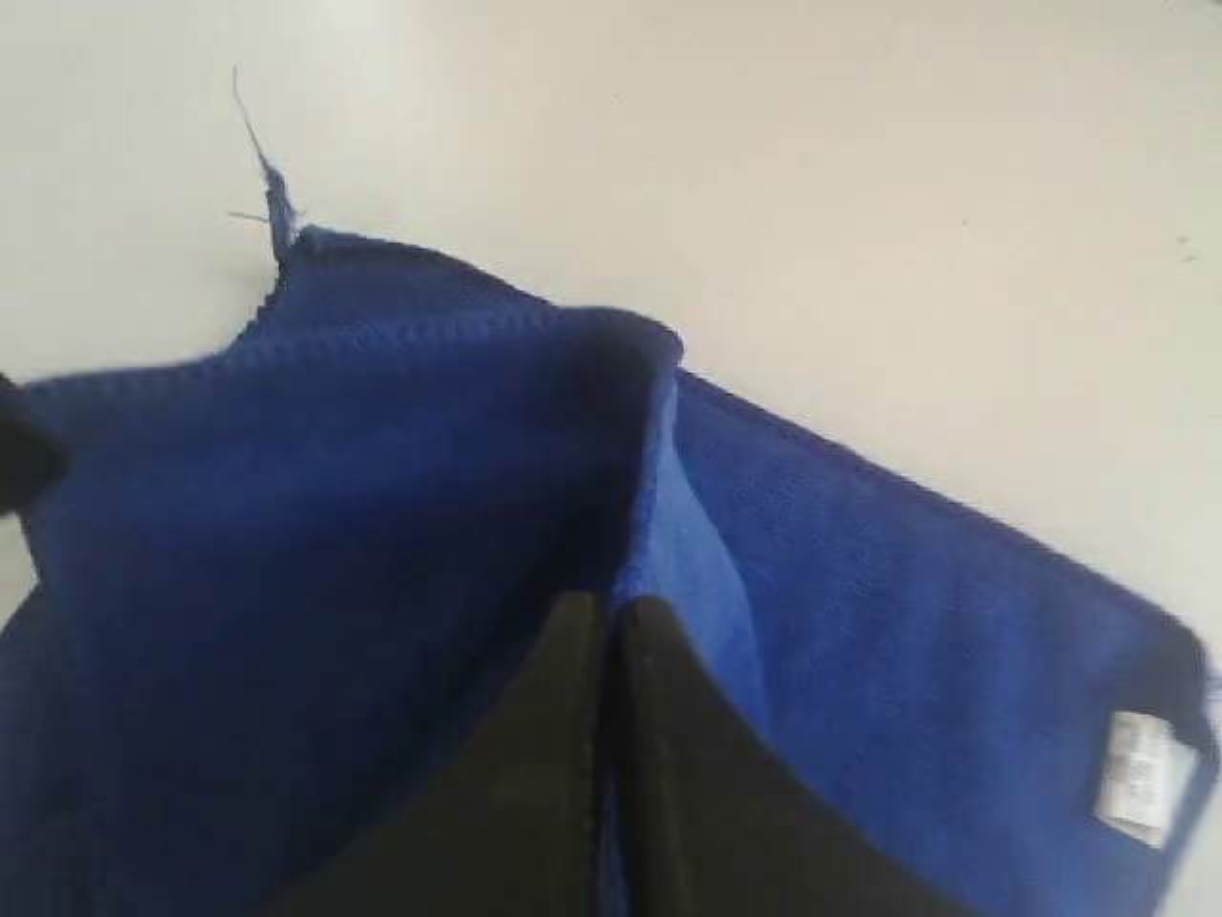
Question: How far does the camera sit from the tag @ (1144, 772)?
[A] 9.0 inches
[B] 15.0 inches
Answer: [A]

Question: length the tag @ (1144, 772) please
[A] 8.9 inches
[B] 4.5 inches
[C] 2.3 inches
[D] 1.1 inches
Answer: [D]

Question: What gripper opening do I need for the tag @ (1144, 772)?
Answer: 0.8 inches

